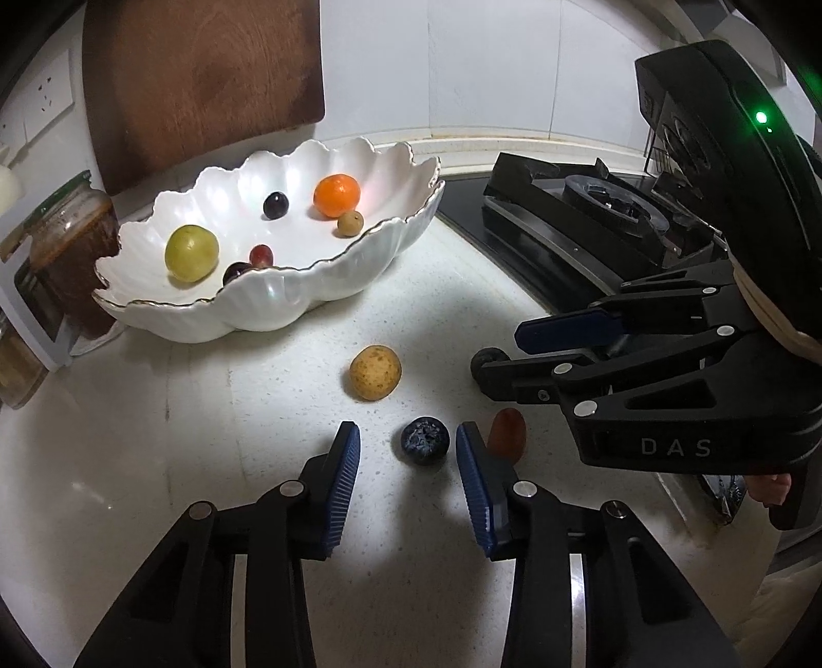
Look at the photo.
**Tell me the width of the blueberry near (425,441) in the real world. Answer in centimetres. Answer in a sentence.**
The blueberry near (425,441) has a width of 2.2 centimetres.

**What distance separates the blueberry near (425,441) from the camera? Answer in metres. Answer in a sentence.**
The range from the camera to the blueberry near (425,441) is 0.132 metres.

